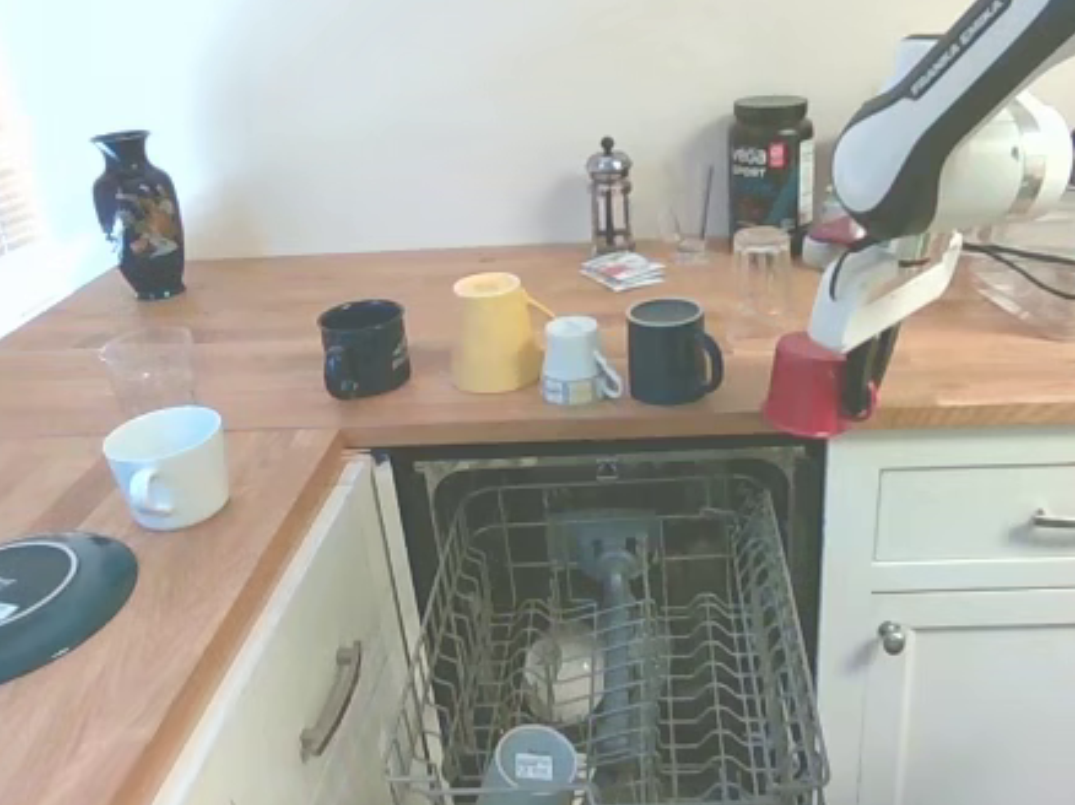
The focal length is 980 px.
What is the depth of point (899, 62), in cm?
77.5
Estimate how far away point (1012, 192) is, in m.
0.700
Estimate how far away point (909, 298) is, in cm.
88.6
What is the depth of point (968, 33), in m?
0.613
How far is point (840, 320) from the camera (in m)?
0.812
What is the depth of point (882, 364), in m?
0.918
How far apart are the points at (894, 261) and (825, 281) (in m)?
0.068
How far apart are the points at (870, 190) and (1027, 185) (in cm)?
11.8
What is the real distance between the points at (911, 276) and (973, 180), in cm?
20.3
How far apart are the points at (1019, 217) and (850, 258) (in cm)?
13.3
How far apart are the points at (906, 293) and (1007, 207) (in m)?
0.178
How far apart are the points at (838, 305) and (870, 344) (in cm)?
9.4
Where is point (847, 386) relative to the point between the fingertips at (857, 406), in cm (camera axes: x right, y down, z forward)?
-1.4, -2.0, -1.7
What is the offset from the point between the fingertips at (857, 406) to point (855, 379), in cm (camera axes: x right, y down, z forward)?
-1.0, -2.7, -2.8
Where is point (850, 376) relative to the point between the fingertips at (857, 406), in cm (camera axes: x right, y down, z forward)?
-1.4, -2.9, -2.5
